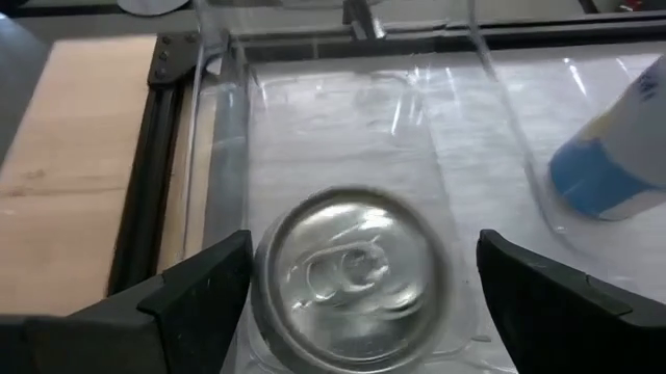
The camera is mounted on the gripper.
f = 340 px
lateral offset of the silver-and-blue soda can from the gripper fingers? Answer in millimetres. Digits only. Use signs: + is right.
+158
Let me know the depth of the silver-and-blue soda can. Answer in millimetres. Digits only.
205
